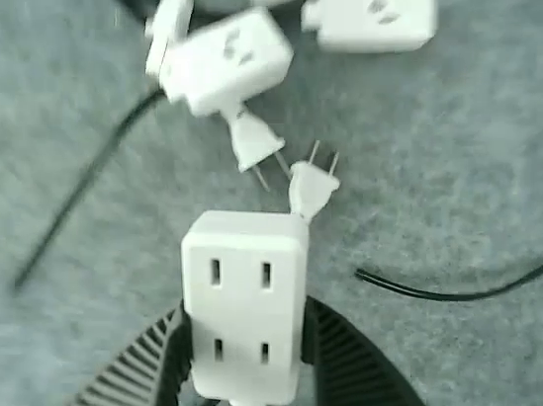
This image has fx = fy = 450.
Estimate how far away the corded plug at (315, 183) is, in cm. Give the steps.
True span ≈ 2.3 cm
Edge pixels: (292, 166), (330, 194)
Apparent span = sqrt((330 - 292)^2 + (194 - 166)^2) = 47 px
Depth = focal length * true span / apparent span = 450 * 2.3 / 47 = 22.0 cm
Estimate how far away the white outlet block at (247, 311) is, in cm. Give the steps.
True span ≈ 3.0 cm
Edge pixels: (184, 309), (303, 313)
Apparent span = sqrt((303 - 184)^2 + (313 - 309)^2) = 119 px
Depth = focal length * true span / apparent span = 450 * 3.0 / 119 = 11.3 cm
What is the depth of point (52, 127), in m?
0.216
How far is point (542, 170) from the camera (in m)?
0.235
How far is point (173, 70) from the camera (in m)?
0.192
